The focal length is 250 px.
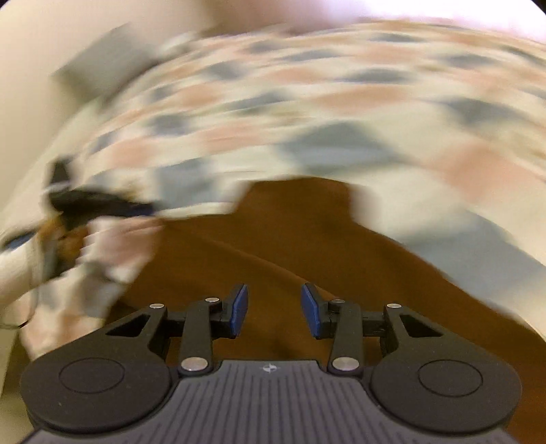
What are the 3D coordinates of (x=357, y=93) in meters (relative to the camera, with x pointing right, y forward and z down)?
(0.149, 0.383, -0.245)

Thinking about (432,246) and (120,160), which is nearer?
(432,246)

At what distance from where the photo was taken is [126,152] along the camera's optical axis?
0.534 meters

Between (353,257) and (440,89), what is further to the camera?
(440,89)

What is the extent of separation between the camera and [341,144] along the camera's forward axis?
0.340m

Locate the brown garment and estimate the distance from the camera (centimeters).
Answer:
(297, 232), 26.4 centimeters

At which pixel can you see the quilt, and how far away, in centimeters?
(341,102), 38.9 centimeters

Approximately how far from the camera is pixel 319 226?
0.846ft

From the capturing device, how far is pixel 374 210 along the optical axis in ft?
0.822

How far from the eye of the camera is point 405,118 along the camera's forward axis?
30.8 centimetres

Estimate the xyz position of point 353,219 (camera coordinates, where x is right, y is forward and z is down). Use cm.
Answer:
(8.2, 25.0, -1.3)

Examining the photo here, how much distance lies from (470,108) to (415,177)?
0.195m

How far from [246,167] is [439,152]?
28.9 centimetres

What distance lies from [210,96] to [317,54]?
0.326 meters

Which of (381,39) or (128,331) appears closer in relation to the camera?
(128,331)

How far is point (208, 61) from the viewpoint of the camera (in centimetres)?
71.6

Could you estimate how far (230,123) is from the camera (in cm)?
50.1

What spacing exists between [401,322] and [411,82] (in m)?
0.449

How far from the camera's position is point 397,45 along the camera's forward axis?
0.473m
